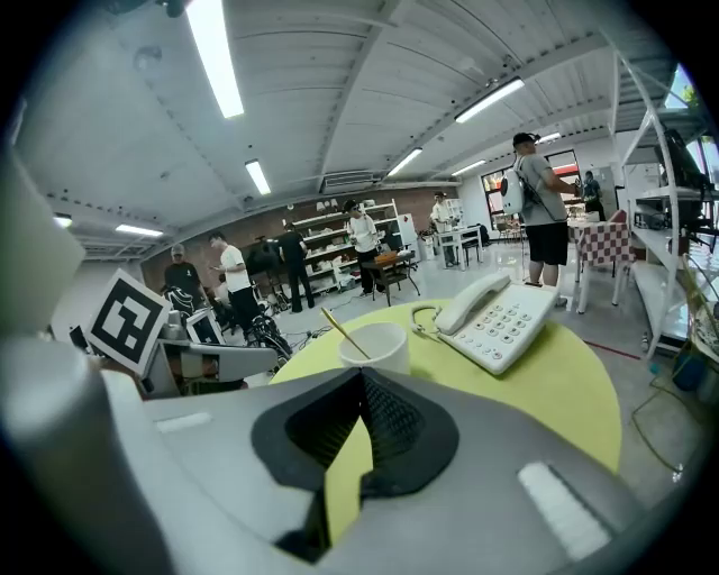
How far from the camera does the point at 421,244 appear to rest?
447.2 cm

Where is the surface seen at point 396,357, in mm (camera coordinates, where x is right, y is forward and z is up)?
(40, 193, -88)

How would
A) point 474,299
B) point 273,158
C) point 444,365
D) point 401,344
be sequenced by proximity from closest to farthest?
point 401,344 → point 444,365 → point 474,299 → point 273,158

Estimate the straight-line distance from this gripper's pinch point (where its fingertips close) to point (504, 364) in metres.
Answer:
0.21

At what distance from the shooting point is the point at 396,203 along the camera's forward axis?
4382 mm

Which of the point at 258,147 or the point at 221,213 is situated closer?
the point at 258,147

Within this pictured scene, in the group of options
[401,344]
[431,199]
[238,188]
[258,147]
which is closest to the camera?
[401,344]

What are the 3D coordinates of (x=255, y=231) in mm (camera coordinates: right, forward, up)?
(-2594, 3614, 1287)

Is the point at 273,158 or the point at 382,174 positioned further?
the point at 382,174

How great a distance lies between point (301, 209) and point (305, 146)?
5.849 feet

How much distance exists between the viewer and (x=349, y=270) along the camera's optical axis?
159.84 inches

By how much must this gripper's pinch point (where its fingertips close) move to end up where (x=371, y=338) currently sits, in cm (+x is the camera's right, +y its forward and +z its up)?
(2.1, 16.1, -3.4)

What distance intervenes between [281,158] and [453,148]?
3.62 m

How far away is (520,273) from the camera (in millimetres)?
1833

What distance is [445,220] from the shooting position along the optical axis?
3045mm

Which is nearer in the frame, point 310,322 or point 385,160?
point 310,322

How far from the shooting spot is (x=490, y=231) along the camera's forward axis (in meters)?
4.15

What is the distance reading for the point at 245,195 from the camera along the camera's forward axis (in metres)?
3.08

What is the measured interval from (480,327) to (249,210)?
4757 millimetres

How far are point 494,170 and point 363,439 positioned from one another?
596.6 cm

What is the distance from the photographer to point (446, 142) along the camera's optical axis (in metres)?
2.68

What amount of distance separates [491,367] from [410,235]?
14.685 feet

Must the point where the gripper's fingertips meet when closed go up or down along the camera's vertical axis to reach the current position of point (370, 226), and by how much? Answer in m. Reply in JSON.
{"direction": "up", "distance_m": 0.952}

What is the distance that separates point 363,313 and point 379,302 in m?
0.36

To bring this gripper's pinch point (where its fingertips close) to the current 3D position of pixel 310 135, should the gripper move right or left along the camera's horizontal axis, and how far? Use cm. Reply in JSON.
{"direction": "left", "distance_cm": 76.8}

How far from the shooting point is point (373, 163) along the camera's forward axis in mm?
3436

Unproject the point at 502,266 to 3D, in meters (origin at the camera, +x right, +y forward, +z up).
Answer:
(2.323, 2.343, 0.303)
